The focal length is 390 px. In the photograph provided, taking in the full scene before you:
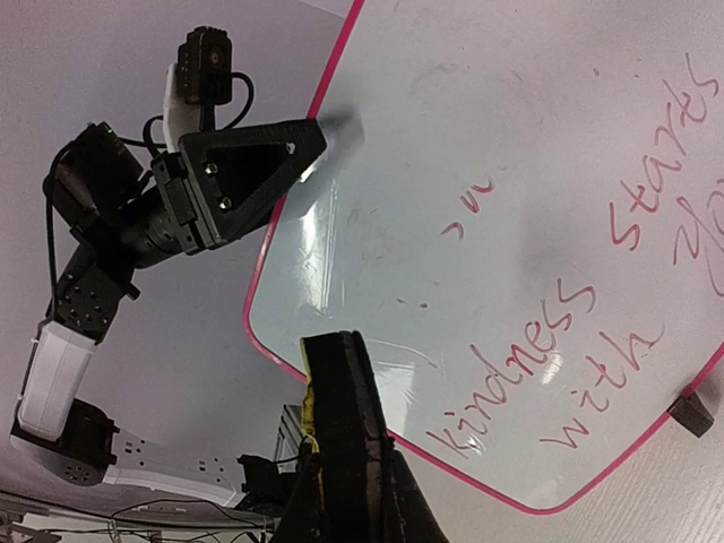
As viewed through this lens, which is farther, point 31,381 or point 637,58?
point 31,381

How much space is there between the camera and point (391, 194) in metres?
0.206

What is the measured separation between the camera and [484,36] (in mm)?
160

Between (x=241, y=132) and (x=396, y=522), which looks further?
(x=241, y=132)

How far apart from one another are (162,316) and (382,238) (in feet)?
1.731

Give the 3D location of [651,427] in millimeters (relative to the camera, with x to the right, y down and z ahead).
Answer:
(181, 94, 177)

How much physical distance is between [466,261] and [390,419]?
4.84 inches

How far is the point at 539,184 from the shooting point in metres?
0.173

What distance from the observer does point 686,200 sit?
0.466 ft

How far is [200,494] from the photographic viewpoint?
44.0cm

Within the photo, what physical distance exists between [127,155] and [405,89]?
0.680 ft

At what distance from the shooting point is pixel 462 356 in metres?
0.219

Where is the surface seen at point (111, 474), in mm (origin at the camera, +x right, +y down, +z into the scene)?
(-294, 246, 366)

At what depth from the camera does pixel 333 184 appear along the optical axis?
0.716 ft

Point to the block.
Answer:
[691,415]

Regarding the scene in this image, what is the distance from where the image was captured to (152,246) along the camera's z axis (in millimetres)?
262

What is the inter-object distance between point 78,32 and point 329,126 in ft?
1.982

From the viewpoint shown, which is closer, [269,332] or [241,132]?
[241,132]
